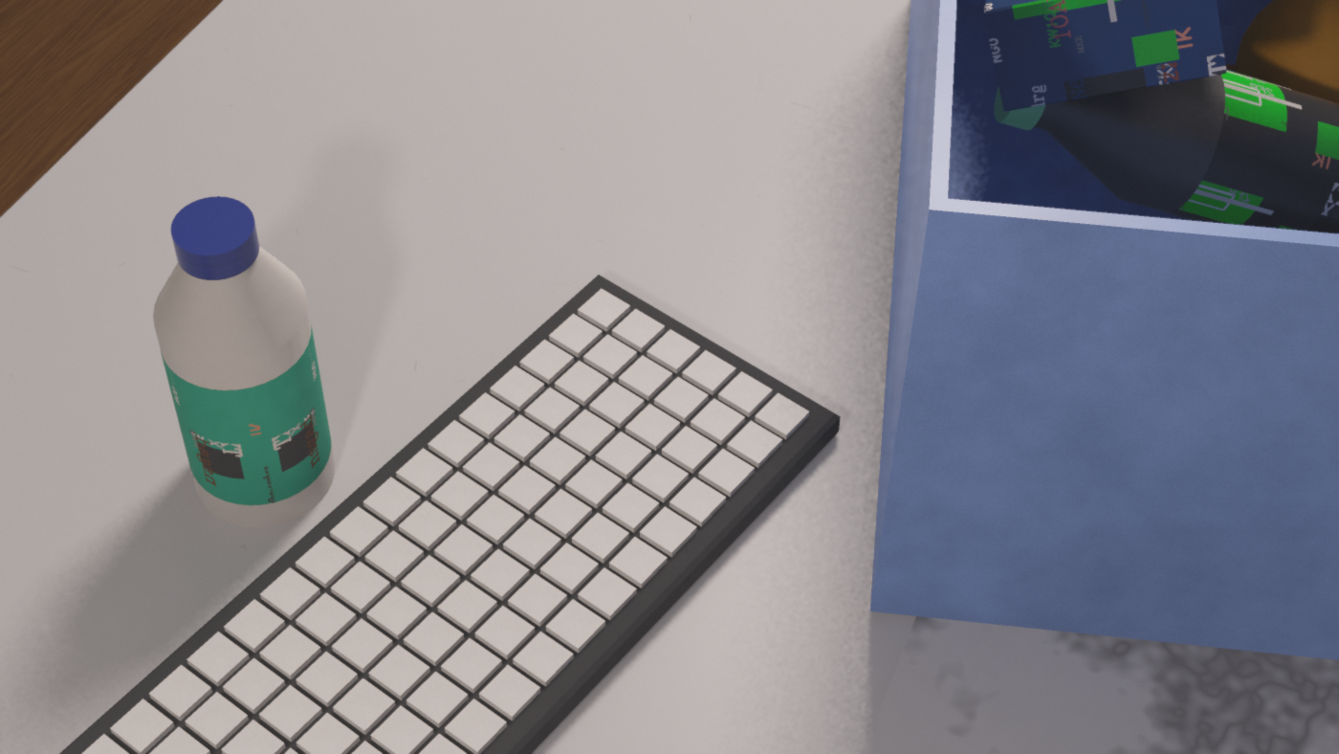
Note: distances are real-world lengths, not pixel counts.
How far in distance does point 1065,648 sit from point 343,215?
38.2 cm

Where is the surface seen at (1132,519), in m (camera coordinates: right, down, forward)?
(0.168, 0.051, 0.765)

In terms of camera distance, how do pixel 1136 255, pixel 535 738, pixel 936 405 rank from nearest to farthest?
pixel 1136 255 < pixel 936 405 < pixel 535 738

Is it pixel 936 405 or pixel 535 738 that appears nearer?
pixel 936 405

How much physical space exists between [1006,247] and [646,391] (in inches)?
9.64

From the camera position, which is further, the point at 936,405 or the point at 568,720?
the point at 568,720

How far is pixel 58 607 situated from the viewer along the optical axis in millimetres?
826

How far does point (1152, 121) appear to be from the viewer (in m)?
0.873

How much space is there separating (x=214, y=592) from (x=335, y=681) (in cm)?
7.7

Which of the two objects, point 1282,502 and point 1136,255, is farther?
point 1282,502

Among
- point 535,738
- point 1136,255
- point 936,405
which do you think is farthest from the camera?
point 535,738

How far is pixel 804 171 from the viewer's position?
0.992 m

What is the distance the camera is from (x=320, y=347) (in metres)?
0.916

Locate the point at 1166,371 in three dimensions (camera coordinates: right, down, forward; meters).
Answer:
(0.165, -0.002, 0.705)

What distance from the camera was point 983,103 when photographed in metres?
1.018

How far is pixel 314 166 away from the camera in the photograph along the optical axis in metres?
0.990

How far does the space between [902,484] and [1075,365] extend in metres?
0.089

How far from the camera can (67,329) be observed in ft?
3.023

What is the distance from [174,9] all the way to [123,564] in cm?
129.3

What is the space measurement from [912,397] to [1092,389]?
0.200ft

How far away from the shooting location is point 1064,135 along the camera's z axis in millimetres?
889

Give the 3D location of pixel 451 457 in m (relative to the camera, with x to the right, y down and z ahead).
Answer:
(-0.088, 0.033, 0.856)

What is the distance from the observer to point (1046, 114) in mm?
884
